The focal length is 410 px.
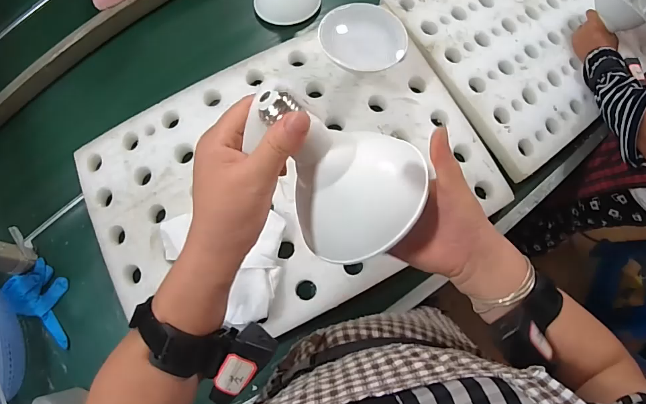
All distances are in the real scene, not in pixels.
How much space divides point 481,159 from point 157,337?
0.467 m

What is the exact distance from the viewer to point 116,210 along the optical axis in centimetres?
53.5

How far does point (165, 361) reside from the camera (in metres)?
0.261

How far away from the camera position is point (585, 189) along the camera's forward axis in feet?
2.123

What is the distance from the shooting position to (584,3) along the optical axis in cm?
62.4

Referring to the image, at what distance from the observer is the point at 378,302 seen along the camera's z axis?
53.9 centimetres

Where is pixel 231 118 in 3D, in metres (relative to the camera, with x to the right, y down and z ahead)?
(-0.062, -0.056, 0.268)

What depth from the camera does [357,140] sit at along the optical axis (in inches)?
11.55

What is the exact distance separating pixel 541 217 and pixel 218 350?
2.844ft

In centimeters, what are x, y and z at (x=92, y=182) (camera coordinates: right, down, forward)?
(-34.3, -2.4, 54.3)

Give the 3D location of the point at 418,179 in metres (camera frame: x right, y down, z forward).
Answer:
(0.070, -0.017, 0.297)

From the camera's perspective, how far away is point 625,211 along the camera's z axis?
59.2 cm

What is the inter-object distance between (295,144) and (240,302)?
0.276 m

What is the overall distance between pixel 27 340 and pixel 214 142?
1.857 ft

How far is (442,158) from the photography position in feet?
0.938

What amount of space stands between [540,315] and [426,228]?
12.3 cm

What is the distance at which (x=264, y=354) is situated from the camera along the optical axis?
0.939 ft
